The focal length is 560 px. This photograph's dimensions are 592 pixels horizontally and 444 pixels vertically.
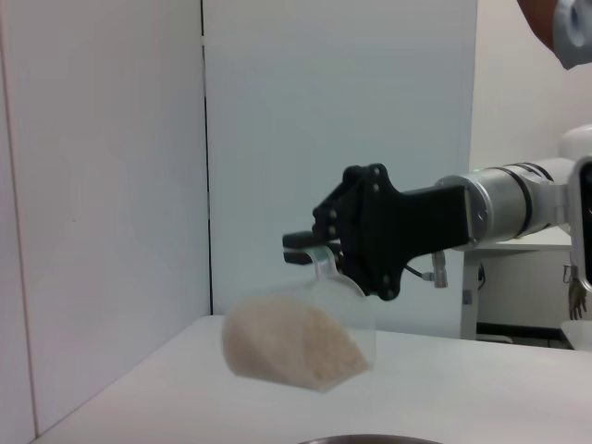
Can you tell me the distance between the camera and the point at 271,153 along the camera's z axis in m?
0.89

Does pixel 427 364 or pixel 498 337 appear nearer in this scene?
pixel 427 364

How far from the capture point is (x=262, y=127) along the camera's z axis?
88.2 centimetres

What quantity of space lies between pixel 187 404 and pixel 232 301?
319 mm

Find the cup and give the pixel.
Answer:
[298, 345]

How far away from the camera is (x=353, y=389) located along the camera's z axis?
67.0 centimetres

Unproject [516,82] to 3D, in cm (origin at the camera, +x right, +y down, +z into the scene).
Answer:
(101.5, -63.5, 254.6)

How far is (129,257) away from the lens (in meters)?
0.71

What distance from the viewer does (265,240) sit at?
91.4cm

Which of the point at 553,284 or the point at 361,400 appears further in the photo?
the point at 553,284

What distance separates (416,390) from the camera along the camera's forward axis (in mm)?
665

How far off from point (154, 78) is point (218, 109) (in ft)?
0.52

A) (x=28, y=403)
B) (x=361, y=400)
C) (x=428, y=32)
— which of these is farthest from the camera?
(x=428, y=32)

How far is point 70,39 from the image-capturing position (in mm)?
589

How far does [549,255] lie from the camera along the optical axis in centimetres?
265.0

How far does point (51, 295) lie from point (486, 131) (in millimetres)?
2405

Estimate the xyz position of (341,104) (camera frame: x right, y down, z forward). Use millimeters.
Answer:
(77, -178, 841)

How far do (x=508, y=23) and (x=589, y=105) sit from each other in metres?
0.51
